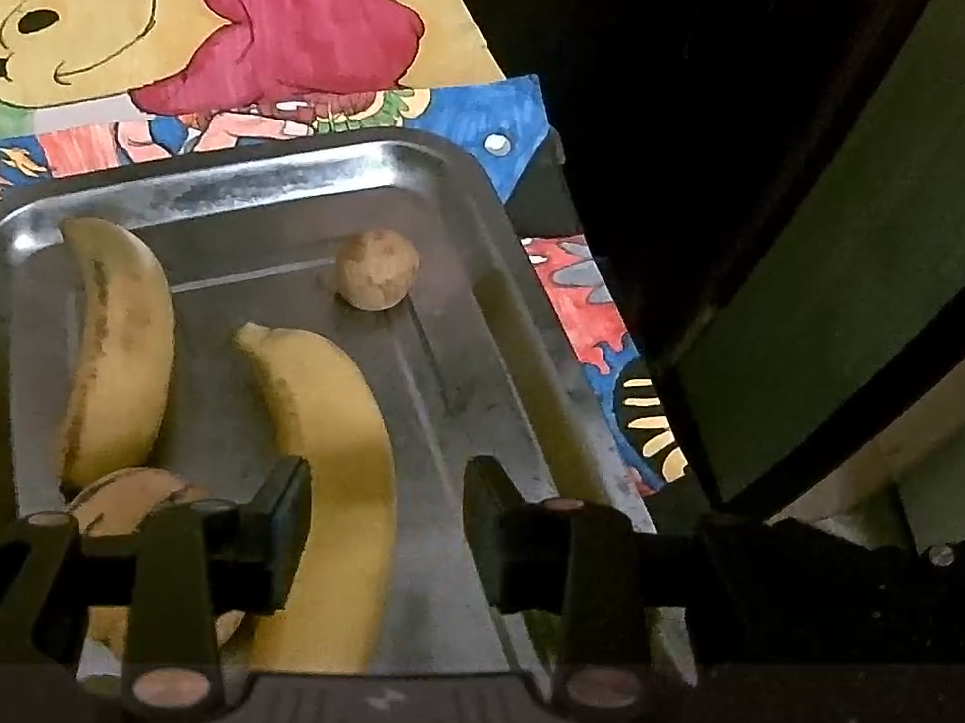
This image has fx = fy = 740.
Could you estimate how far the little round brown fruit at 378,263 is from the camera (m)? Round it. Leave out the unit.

0.24

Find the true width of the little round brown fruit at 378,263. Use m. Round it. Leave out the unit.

0.03

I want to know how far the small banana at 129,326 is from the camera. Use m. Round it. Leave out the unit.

0.21

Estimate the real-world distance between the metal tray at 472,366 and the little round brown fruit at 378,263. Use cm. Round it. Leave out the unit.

5

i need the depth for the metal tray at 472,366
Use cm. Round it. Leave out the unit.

24

